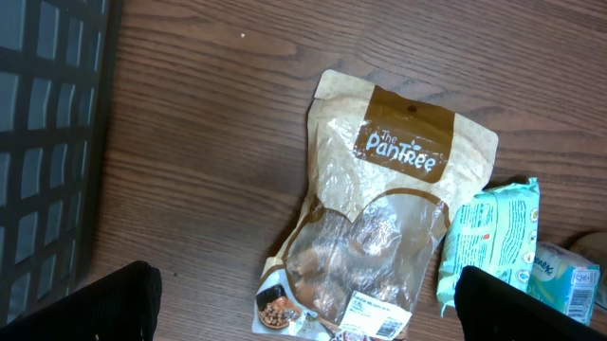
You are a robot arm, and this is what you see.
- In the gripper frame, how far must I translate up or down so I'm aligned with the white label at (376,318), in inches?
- Down by 5.7in.
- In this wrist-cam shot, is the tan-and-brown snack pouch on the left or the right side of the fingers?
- Right.
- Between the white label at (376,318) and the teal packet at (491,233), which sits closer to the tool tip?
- The white label.
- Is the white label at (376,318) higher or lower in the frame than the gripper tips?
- Lower.
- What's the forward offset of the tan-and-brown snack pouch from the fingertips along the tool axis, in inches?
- 5.6in.
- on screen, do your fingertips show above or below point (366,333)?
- Above.
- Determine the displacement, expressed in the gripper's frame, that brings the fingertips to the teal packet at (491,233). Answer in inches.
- Right by 6.1in / down by 3.4in / forward by 5.3in.
